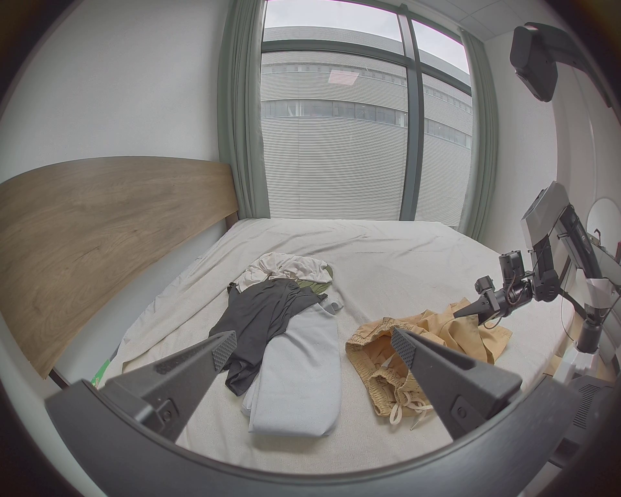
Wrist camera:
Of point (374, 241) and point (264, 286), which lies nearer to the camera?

point (264, 286)

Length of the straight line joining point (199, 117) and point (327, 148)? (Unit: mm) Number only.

1008

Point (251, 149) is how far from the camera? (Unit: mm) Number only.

1114

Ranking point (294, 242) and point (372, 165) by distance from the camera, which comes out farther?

point (372, 165)

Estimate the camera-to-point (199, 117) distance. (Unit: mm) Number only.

775

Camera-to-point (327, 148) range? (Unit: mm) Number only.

1306

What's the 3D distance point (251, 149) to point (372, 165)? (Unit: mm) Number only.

1049

